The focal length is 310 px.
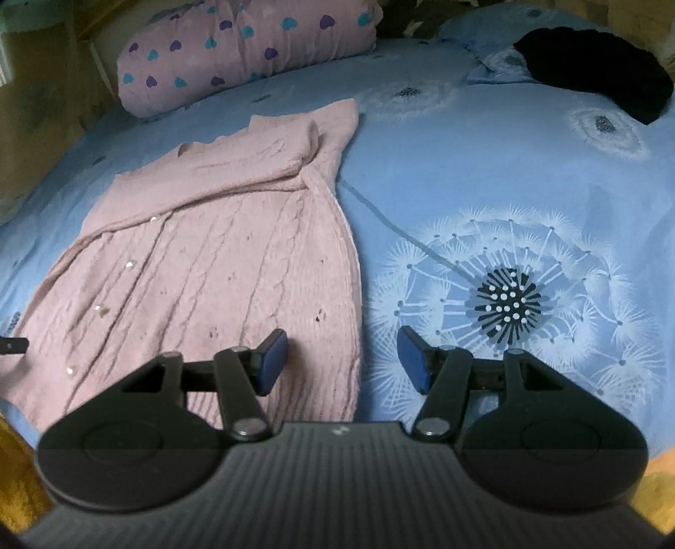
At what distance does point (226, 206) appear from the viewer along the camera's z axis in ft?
0.979

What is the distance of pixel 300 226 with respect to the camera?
252 millimetres

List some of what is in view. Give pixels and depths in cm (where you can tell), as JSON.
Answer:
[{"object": "yellow rug", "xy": [16, 477]}, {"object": "black garment", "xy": [598, 71]}, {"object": "cardigan", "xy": [210, 262], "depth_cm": 24.2}]

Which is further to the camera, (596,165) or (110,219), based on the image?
(110,219)

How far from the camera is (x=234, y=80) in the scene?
31.37 inches

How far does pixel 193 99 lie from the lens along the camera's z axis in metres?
0.834

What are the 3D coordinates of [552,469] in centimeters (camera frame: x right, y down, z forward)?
(3.7, 3.6, 3.7)

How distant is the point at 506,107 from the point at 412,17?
2.860 feet

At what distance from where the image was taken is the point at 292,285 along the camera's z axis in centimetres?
20.1

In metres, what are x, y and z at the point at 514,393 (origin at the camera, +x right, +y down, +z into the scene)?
(0.041, 0.031, 0.062)

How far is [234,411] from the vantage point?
6.2cm

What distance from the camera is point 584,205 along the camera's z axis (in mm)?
199

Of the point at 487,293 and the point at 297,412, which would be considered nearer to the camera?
the point at 297,412

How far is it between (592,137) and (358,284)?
33.7 centimetres

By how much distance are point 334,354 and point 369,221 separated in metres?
0.122

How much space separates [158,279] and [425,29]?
1.118 m

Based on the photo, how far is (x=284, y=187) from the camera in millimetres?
297
